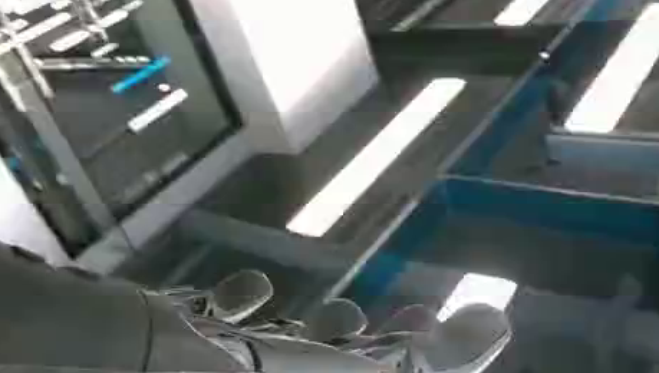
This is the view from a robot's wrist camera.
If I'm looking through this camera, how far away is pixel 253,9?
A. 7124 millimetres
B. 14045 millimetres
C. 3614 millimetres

C

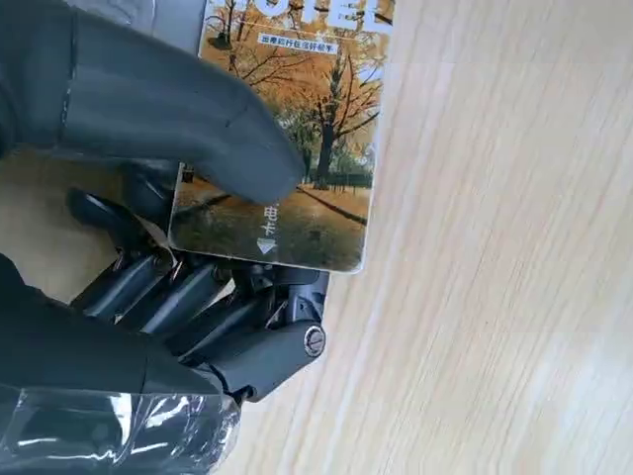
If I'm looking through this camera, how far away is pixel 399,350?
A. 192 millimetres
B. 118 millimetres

A

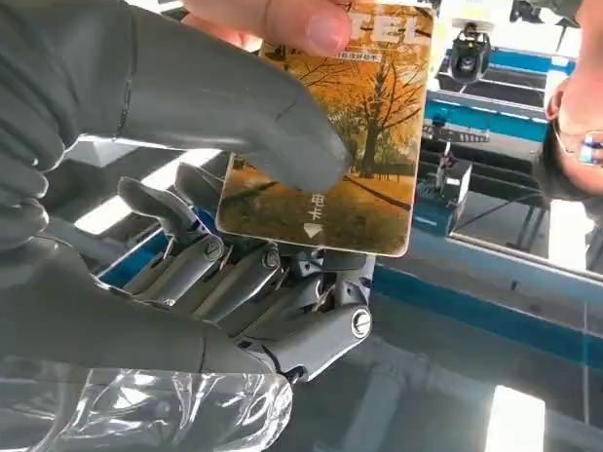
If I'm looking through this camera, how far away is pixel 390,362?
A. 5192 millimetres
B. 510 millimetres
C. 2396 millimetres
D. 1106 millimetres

C

